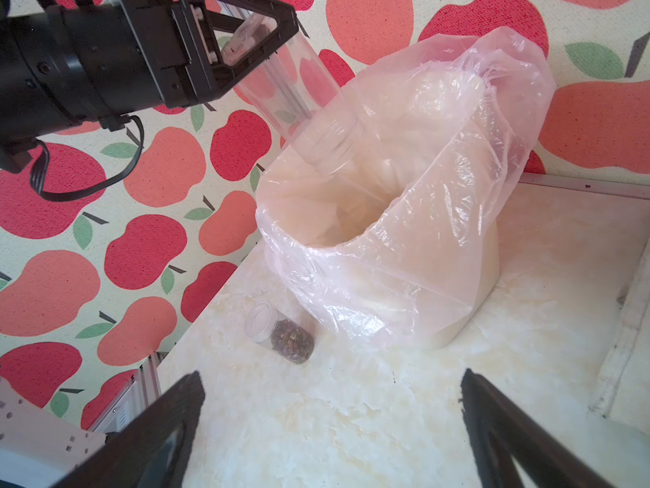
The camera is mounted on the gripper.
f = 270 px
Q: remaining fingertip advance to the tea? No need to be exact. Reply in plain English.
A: The gripper's remaining advance to be level with the tea is 26 cm.
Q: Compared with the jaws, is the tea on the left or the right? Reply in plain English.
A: The side of the gripper that the tea is on is the left.
